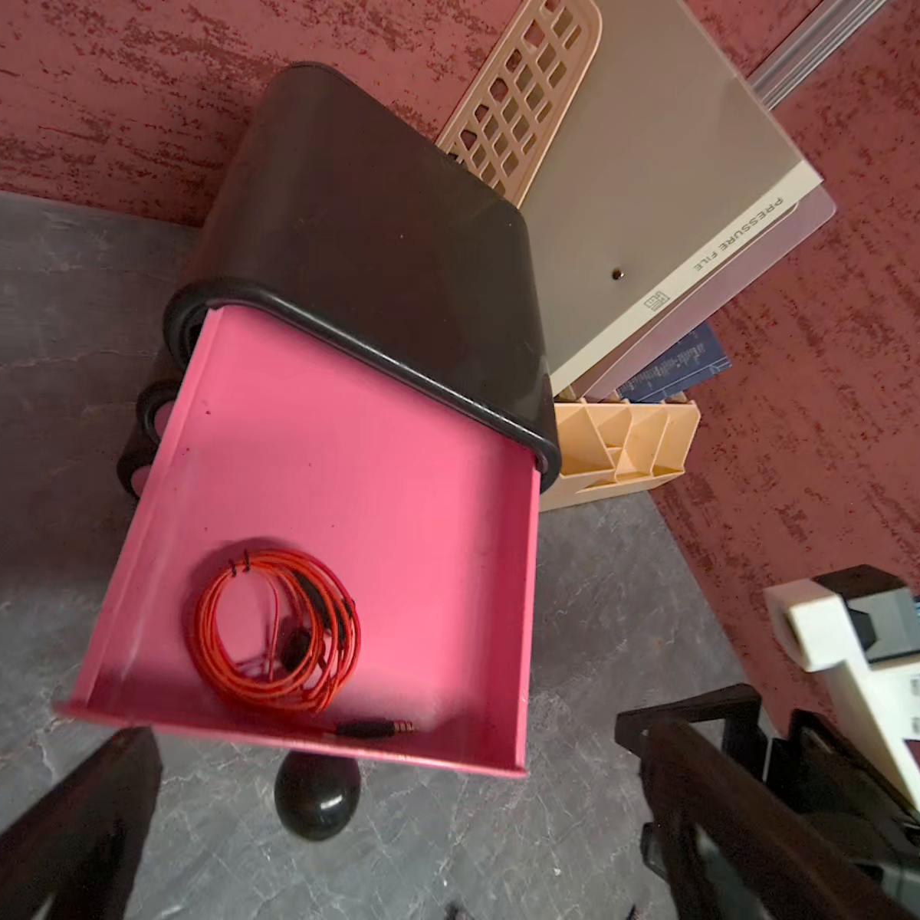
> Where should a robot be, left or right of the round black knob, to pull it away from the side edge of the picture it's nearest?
right
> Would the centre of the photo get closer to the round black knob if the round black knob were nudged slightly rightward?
yes
